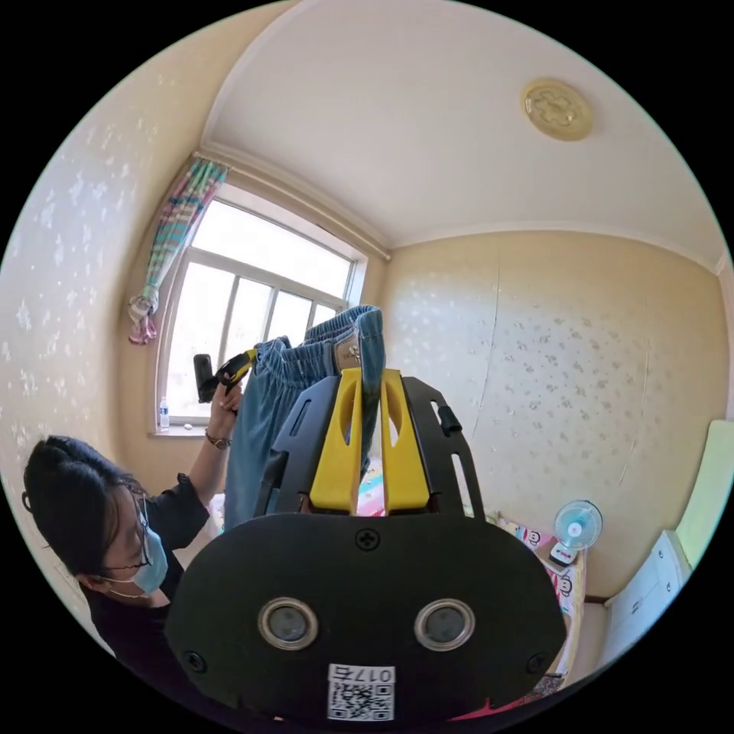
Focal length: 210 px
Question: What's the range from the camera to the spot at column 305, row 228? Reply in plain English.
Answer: Approximately 5.5 feet.

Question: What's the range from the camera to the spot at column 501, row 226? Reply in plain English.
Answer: Approximately 4.5 feet.

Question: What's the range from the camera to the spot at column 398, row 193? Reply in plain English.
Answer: Approximately 4.6 feet.

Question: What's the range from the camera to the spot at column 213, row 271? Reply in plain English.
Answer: Approximately 4.3 feet.

